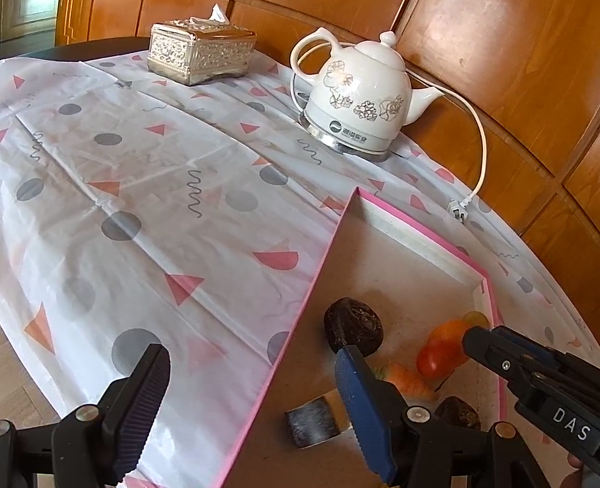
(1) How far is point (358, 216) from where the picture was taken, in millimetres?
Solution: Around 332 mm.
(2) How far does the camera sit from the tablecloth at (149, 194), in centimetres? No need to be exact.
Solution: Approximately 25 cm.
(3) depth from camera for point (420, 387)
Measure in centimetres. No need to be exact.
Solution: Maybe 19 cm.
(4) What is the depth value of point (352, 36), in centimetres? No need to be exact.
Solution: The camera is 52 cm from point (352, 36).
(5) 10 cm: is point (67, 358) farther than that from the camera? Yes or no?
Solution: Yes
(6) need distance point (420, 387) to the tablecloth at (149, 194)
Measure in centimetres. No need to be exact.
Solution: Somewhere around 26 cm.
